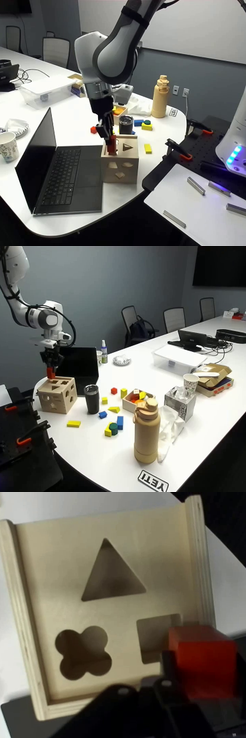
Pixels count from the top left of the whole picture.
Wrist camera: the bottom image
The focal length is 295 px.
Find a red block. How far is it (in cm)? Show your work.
Location: (205, 663)
Edge pixels: (176, 662), (236, 661)
Size in the image = sqrt((236 - 176)^2 + (662 - 661)^2) = 60 px
Physical size ≈ 3.1 cm
Depth = focal length * physical size / size in the image = 295 * 3.1 / 60 = 15.2 cm
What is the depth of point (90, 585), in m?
0.213
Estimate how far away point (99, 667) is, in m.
0.226
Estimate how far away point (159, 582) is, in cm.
21.8
